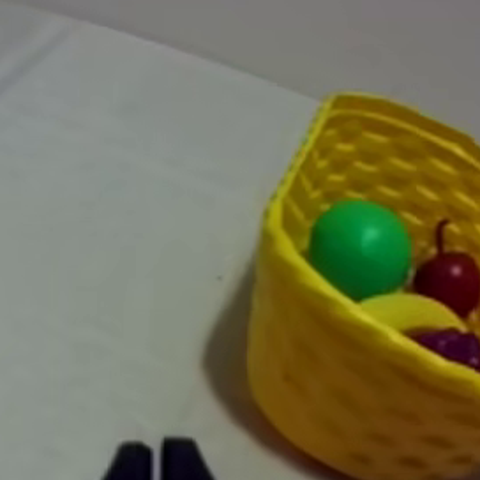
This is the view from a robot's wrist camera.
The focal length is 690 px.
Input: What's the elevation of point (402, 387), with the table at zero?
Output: 8.4 cm.
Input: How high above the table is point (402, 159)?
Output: 7.5 cm.
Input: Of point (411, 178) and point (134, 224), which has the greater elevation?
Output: Point (411, 178).
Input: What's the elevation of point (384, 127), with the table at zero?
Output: 9.2 cm.
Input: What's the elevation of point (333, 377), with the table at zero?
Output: 6.6 cm.
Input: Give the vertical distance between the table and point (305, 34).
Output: 5.5 cm.
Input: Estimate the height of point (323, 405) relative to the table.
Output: 4.6 cm.
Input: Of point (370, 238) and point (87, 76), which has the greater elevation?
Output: Point (370, 238).
